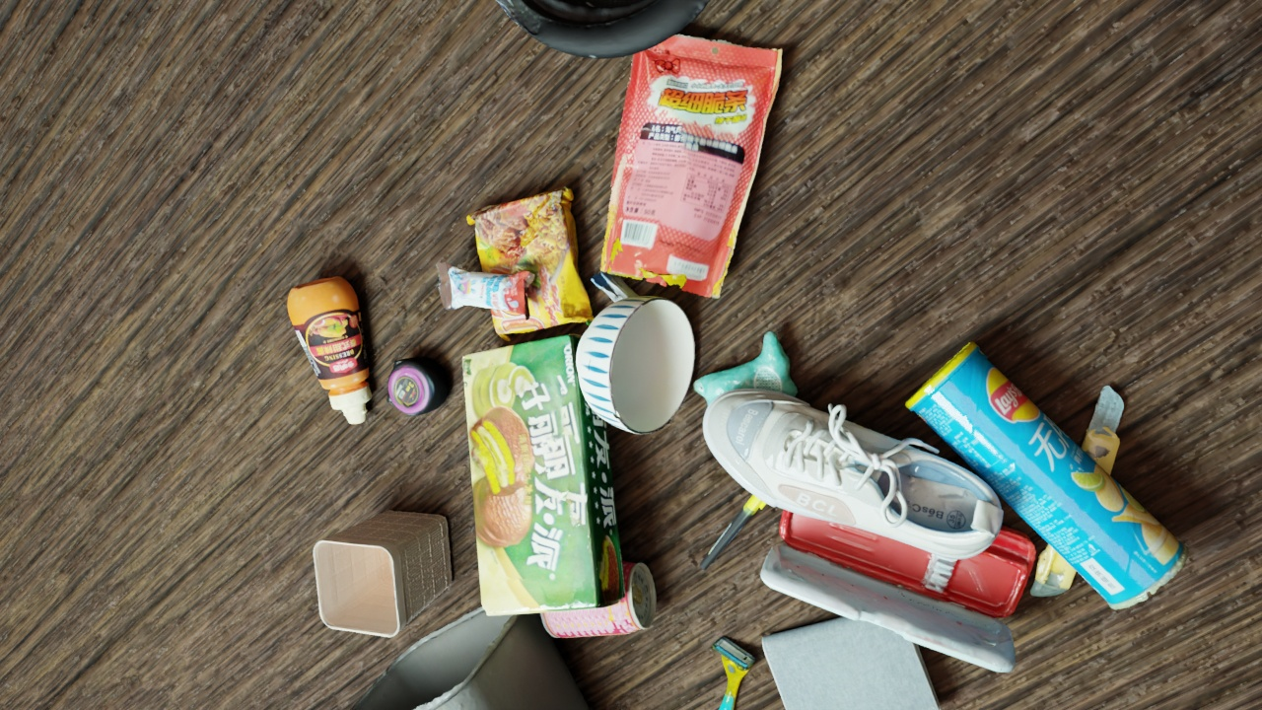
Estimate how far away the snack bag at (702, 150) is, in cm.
75.3
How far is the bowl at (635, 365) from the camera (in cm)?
77.6
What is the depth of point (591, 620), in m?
0.814
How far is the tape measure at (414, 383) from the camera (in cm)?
89.1
